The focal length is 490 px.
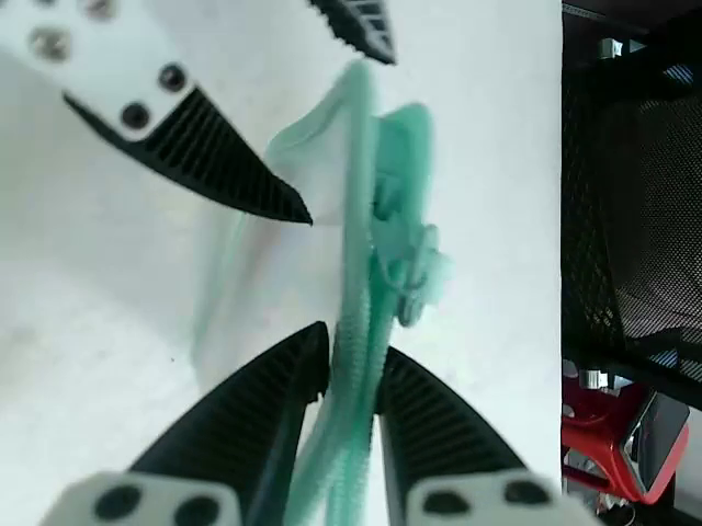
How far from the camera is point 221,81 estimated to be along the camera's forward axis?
30.8 centimetres

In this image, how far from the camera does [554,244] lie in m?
0.508

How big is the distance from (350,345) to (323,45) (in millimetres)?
277

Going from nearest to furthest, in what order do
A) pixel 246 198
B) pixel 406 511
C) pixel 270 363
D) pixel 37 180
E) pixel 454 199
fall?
pixel 406 511, pixel 270 363, pixel 246 198, pixel 37 180, pixel 454 199

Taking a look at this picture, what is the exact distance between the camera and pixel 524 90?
1.526 feet

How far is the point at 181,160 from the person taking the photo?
0.149 m

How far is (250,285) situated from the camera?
31.9cm

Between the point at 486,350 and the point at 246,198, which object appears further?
the point at 486,350

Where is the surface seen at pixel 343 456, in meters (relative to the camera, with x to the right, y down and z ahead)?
(-0.004, 0.050, 0.127)

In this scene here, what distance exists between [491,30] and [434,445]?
1.413 feet

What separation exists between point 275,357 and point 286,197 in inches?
3.29

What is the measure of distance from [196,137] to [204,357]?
0.645ft

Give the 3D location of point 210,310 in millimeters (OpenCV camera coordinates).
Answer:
(-95, 30, 314)

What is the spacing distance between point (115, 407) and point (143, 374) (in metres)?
0.023

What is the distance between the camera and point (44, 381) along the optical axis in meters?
0.268

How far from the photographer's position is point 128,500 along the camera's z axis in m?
0.072

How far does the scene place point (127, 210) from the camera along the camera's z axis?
0.941ft

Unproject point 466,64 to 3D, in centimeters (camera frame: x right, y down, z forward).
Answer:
(9.1, -17.0, 42.3)

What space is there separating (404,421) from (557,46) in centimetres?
48.8

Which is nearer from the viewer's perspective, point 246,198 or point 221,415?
point 221,415

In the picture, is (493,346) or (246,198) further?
(493,346)

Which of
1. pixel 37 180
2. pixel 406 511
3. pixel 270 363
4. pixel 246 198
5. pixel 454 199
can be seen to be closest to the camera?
pixel 406 511

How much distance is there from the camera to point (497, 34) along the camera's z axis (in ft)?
1.445
